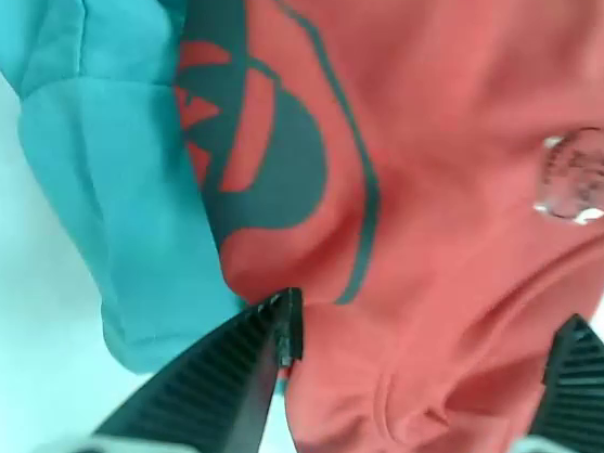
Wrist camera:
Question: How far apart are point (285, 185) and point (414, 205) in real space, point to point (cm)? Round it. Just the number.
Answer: 4

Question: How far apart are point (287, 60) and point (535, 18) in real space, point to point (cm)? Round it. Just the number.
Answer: 7

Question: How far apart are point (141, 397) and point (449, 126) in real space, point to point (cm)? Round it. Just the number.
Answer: 11

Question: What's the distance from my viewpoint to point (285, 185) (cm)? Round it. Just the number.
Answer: 14

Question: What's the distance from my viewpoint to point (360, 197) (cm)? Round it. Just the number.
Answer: 14

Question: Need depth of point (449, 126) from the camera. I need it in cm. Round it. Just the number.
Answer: 15

